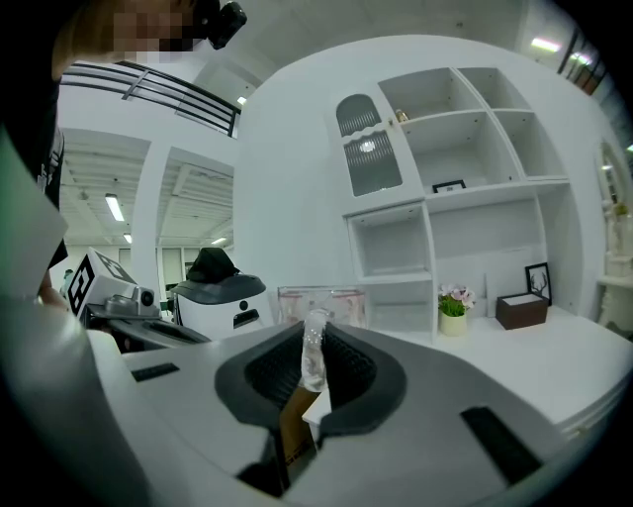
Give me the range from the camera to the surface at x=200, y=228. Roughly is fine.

approximately 3.9 m

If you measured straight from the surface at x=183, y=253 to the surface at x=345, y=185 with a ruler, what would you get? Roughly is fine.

approximately 7.4 m

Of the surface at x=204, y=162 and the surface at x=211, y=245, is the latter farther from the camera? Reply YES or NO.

YES

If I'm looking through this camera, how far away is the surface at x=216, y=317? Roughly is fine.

approximately 0.6 m

